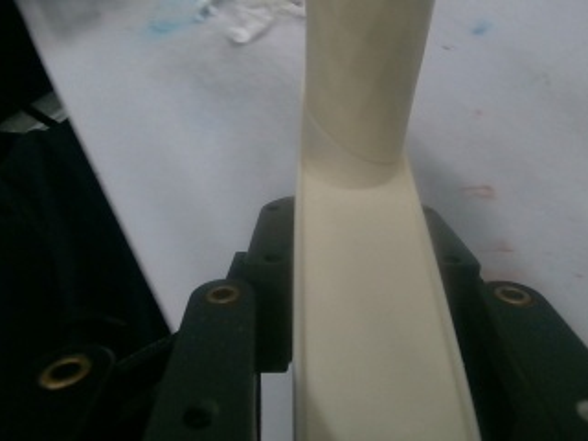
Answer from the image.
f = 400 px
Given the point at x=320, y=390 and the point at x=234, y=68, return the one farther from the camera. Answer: The point at x=234, y=68.
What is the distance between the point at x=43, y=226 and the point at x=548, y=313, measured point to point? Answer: 31.1 centimetres.
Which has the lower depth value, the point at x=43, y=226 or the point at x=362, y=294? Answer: The point at x=362, y=294.
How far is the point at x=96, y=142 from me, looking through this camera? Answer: 25.7 centimetres.
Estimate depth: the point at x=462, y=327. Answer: 7.4 centimetres.
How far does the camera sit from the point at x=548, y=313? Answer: 6.5 centimetres.
